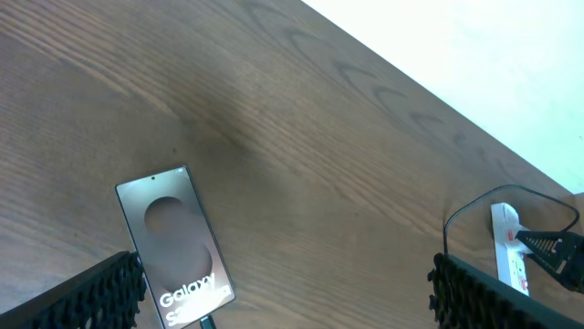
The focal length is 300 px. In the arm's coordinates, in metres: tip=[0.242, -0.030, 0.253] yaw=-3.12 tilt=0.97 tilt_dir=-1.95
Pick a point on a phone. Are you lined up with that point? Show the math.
Phone: at (169, 227)
Spot straight below the gripper: (168, 284)
Gap right in the picture ≈ -0.009 m
Gap up in the picture ≈ 0.057 m
Picture right, in the arm's axes = (cos(yaw), sin(yaw)) = (cos(-3.12), sin(-3.12)) = (-1.000, -0.022)
Picture up, in the arm's axes = (-sin(yaw), cos(yaw)) = (0.022, -1.000)
Move = gap right * picture right + gap up * picture up = -0.009 * (-1.000, -0.022) + 0.057 * (0.022, -1.000) = (0.010, -0.057) m
New position = tip + move = (0.242, -0.030) + (0.010, -0.057) = (0.252, -0.087) m
Length of the move = sqrt(0.010^2 + (-0.057)^2) = 0.058 m
Lined up (within 0.02 m)? 0.058 >= 0.02, so no
